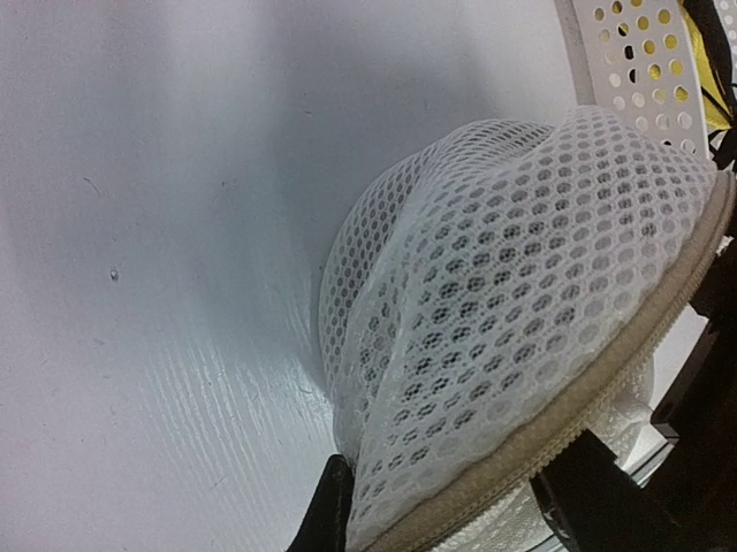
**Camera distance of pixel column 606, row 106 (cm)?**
20.1 cm

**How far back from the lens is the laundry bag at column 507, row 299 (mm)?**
65 mm

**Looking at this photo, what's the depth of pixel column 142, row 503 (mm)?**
164 mm

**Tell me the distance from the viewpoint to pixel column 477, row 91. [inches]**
7.2 in

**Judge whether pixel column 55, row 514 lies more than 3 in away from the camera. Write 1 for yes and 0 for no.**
1

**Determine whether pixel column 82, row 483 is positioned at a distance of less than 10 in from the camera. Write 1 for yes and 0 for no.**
1

